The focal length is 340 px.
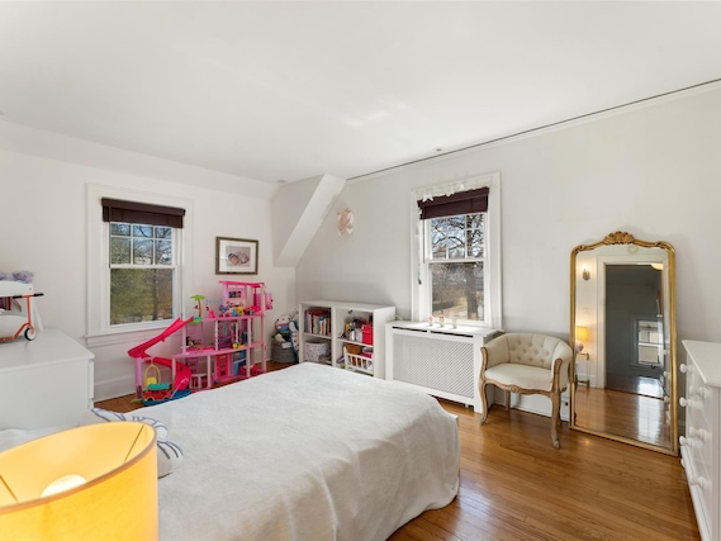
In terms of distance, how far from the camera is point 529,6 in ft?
5.12

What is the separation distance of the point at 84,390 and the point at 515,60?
10.2 feet

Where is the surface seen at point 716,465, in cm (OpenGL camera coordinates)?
(155, -85, -144)

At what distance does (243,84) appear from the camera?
7.28 ft

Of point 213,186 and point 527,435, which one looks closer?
point 527,435

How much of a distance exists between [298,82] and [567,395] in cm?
320

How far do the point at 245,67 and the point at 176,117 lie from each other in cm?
98

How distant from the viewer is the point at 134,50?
189 cm

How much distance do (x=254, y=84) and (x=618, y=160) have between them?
9.08 ft

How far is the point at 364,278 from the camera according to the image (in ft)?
14.4

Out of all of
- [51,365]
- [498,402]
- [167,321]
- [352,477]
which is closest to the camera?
[352,477]

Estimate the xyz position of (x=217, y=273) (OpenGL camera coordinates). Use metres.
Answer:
(-1.83, -0.03, -4.42)

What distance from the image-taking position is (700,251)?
2.30 meters

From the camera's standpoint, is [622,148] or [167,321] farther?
[167,321]

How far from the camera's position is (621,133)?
2591 mm

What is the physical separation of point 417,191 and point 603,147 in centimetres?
174

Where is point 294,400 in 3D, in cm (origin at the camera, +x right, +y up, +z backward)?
(-37, -73, -192)

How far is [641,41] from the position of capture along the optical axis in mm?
1780

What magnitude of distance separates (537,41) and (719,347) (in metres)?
2.10

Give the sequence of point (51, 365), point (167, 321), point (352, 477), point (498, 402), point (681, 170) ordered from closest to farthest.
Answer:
1. point (352, 477)
2. point (51, 365)
3. point (681, 170)
4. point (498, 402)
5. point (167, 321)

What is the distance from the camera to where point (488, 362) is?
2860 millimetres

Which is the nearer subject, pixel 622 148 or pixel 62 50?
pixel 62 50

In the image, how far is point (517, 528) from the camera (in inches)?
66.1
